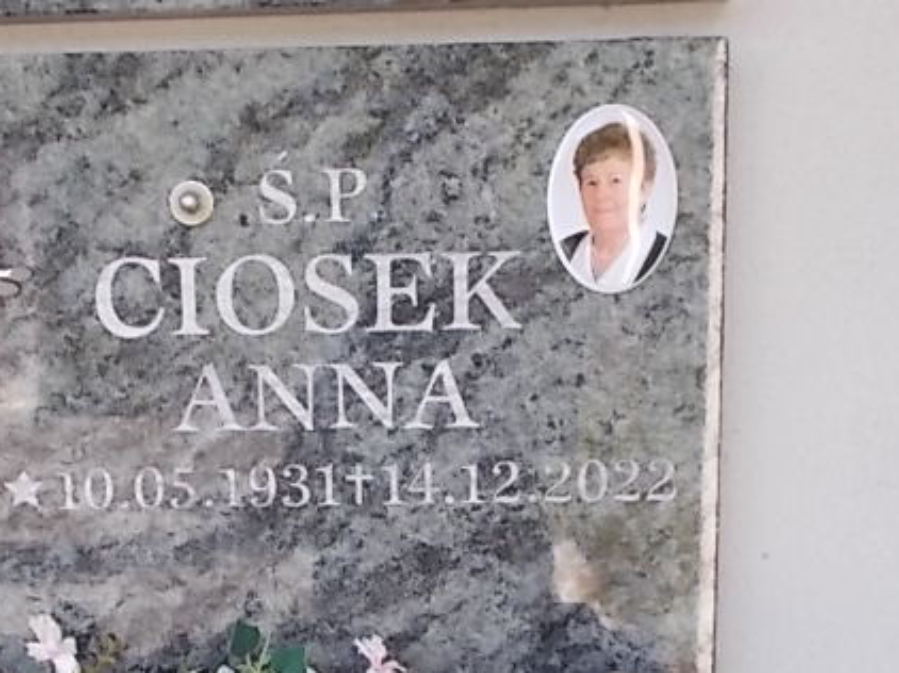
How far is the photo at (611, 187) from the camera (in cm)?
82.7
